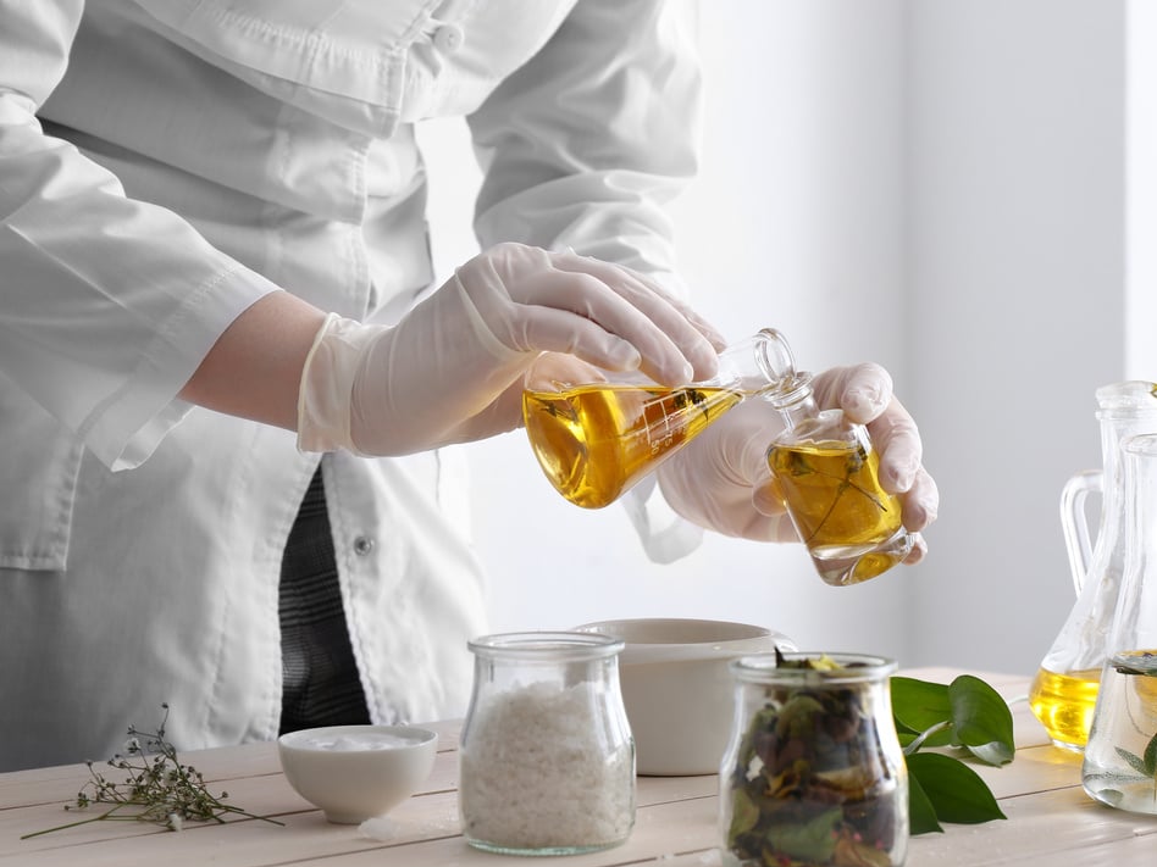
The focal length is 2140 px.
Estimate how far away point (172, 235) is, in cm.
99.1
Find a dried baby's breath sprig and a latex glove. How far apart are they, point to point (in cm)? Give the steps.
Dried baby's breath sprig: at (150, 785), depth ≈ 87.5 cm
Latex glove: at (490, 351), depth ≈ 94.4 cm
Difference across the image ≈ 22.5 cm
Depth difference = 94.4 - 87.5 = 6.9 cm
Distance = √(difference across the image² + depth difference²) = √(22.5² + 6.9²) = 23.5 cm
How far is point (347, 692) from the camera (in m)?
1.16
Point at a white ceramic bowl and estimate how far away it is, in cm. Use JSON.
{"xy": [682, 685], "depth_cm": 91.4}
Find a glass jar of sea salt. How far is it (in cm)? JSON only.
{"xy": [546, 744], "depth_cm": 79.7}
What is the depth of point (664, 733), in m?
0.92
